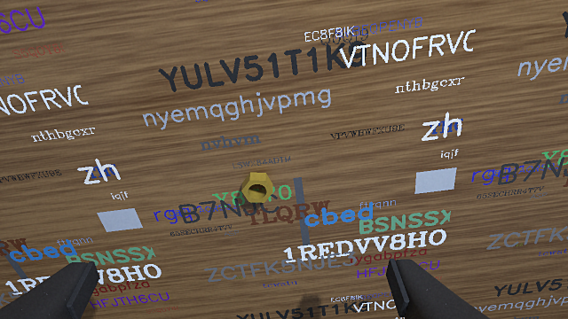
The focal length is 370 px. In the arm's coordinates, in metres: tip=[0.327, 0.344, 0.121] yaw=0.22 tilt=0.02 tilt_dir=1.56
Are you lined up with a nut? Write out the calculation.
Nut: pixel (254, 193)
Going straight down, the gripper lands at: (250, 186)
Error right in the image ≈ 0.003 m
Error up in the image ≈ -0.002 m
Image right, in the arm's axes = (cos(yaw), sin(yaw)) = (cos(0.22), sin(0.22)) = (0.976, 0.218)
Image up, in the arm's axes = (-sin(yaw), cos(yaw)) = (-0.218, 0.976)
Move = error right * image right + error up * image up = 0.003 * (0.976, 0.218) + (-0.002) * (-0.218, 0.976) = (0.003, -0.001) m
Target = tip + move = (0.327, 0.344) + (0.003, -0.001) = (0.330, 0.343) m
Distance to move = sqrt(0.003^2 + (-0.001)^2) = 0.003 m
Lined up (within 0.02 m)? 0.003 < 0.02, so yes
